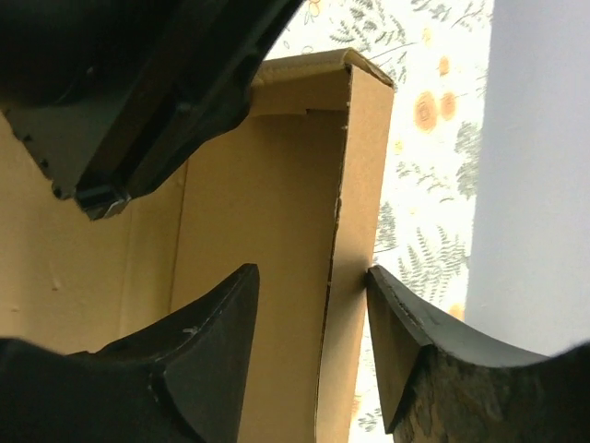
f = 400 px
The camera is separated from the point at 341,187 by 13.0 cm.
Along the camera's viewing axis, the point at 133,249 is 20.7 cm out.
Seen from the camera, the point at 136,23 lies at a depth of 7.7 cm.
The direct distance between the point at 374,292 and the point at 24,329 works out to 16.3 cm.
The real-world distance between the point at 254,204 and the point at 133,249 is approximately 7.2 cm.
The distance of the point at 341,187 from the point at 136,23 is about 7.5 cm.
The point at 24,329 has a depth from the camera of 18.7 cm.
